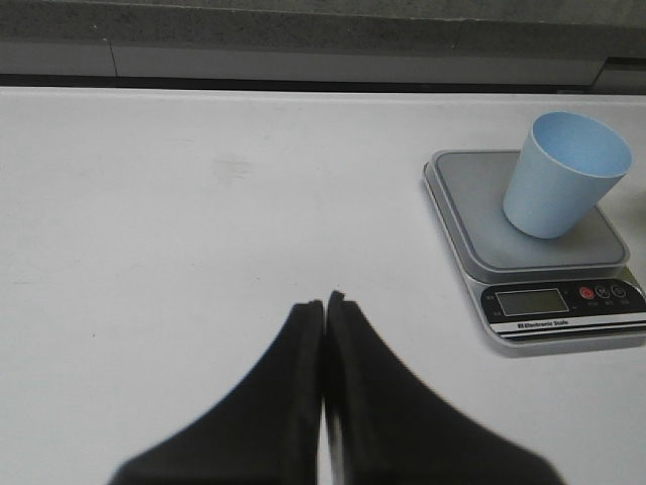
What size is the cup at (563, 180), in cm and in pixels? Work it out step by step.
True size ≈ 10.1 cm
Edge pixels: (536, 236), (594, 119)
Apparent size = √((594 − 536)² + (236 − 119)²) = 131 px
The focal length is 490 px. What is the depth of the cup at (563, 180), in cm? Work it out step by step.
Distance from the camera = focal length × true size ÷ apparent size = 490 × 10.1 ÷ 131 = 37.8 cm
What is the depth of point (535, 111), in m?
0.614
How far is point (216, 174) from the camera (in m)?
0.478
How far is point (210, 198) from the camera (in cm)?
45.6
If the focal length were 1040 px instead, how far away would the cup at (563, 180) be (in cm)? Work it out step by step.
Distance from the camera = focal length × true size ÷ apparent size = 1040 × 10.1 ÷ 131 = 80.2 cm
